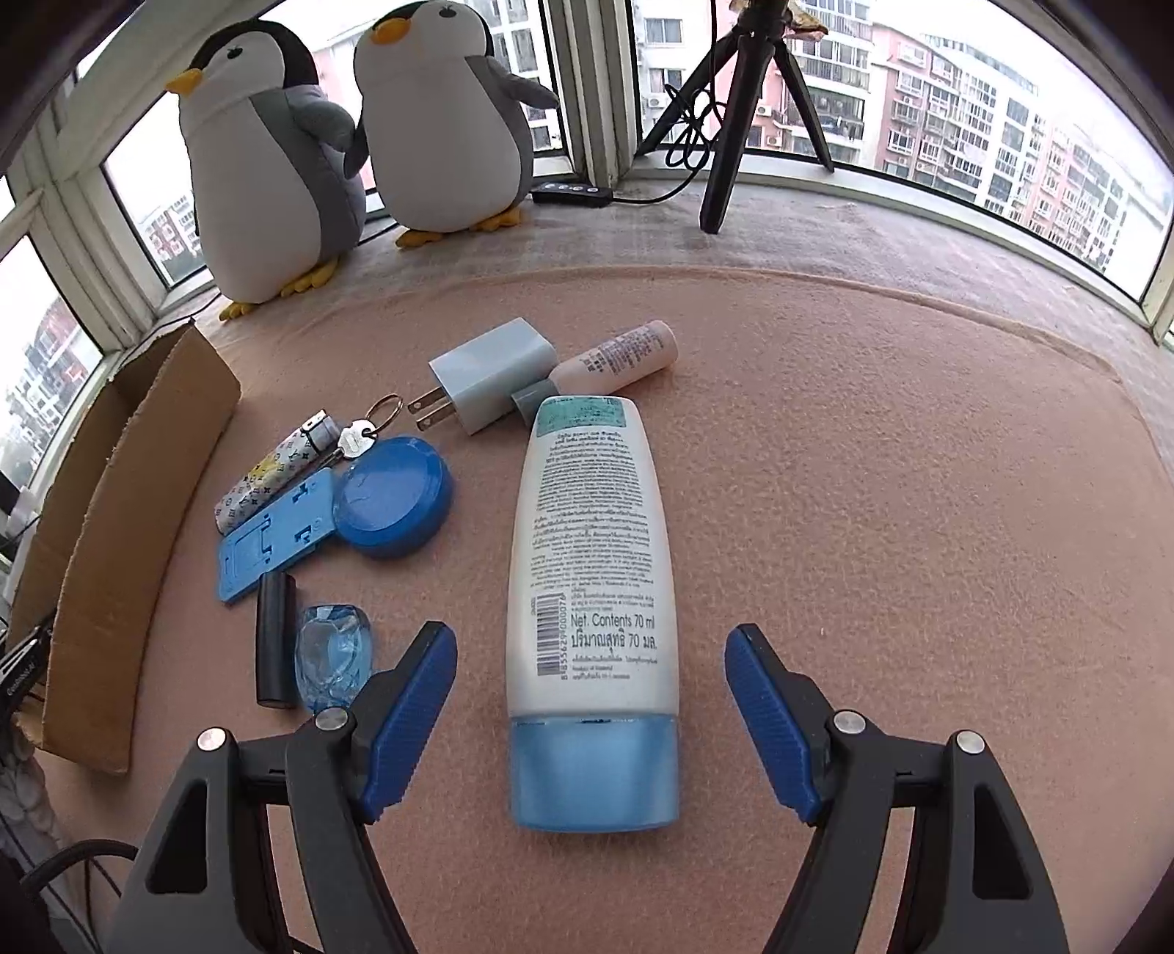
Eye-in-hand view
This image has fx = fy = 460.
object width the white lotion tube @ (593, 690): 4.4 cm
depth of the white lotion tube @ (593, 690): 10.1 cm
